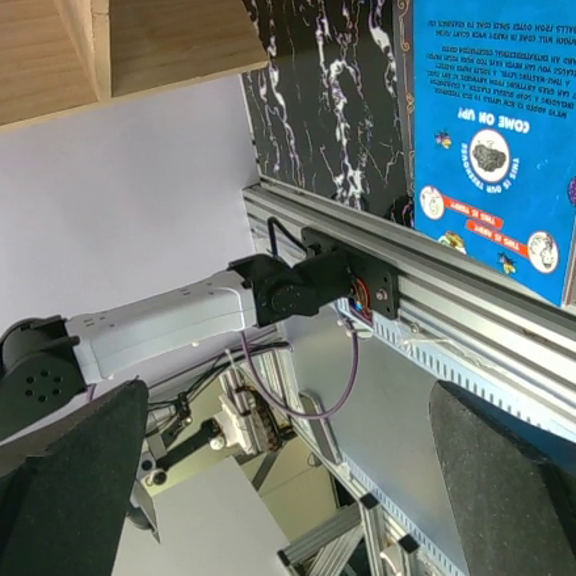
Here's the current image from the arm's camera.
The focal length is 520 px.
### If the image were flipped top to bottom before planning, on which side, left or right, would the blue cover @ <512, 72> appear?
right

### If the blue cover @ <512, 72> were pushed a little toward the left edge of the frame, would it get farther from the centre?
no

